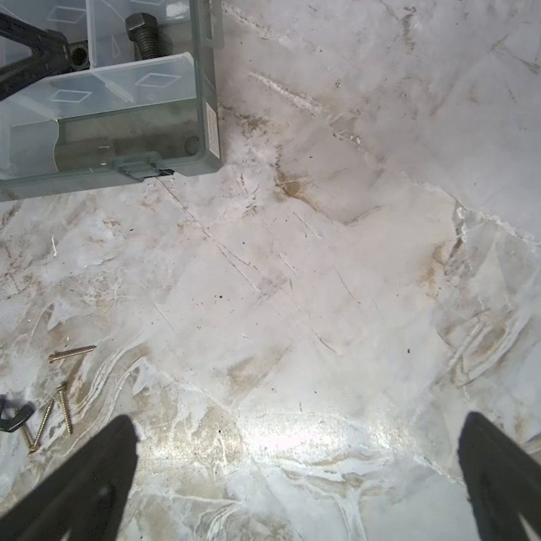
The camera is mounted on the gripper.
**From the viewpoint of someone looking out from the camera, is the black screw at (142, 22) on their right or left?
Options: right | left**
left

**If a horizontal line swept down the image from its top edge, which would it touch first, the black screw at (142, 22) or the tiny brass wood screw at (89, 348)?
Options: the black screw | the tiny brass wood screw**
the black screw

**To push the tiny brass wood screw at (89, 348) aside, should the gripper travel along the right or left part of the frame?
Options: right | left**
left

